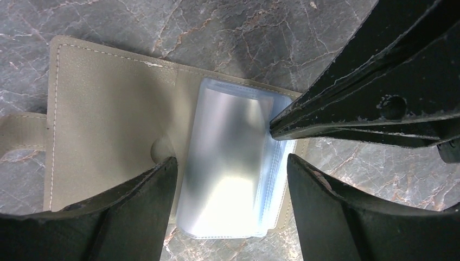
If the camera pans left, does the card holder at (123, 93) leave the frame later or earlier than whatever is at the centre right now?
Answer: later
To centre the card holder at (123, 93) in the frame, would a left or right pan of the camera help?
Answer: left
